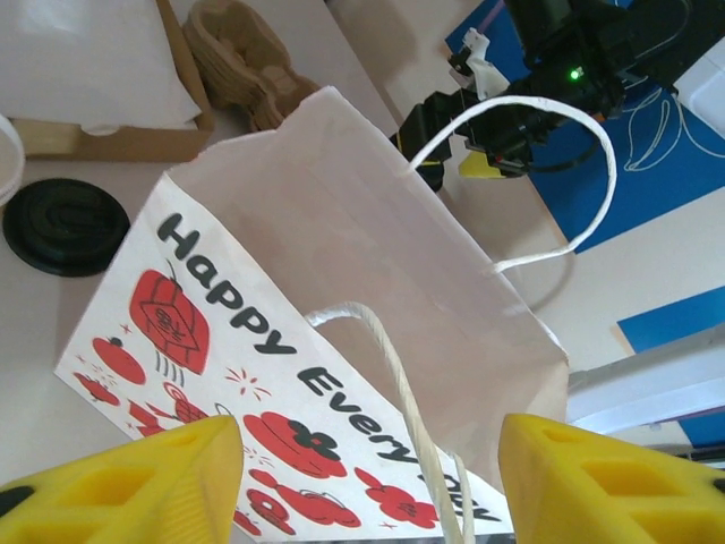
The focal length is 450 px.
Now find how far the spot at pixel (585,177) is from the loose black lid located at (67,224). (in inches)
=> 26.2in
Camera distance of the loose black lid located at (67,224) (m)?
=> 0.350m
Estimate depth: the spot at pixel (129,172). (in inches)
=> 16.7in
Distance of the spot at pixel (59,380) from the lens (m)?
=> 0.322m
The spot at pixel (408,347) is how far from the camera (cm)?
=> 31.2cm
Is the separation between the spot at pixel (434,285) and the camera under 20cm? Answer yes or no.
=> no
